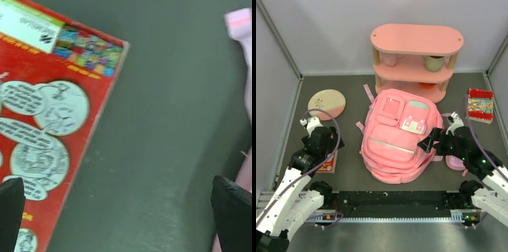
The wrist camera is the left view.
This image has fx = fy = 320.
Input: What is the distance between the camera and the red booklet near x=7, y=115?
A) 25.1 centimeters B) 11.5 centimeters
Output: A
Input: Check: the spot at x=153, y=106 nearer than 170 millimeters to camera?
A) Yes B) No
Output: B
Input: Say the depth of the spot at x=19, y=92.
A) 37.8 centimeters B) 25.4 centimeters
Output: B
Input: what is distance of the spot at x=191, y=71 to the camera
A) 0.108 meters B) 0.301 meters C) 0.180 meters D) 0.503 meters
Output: B
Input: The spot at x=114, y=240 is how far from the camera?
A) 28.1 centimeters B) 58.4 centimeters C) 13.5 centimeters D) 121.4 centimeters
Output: A
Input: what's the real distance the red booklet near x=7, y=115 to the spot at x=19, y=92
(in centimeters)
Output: 2.1 centimeters.
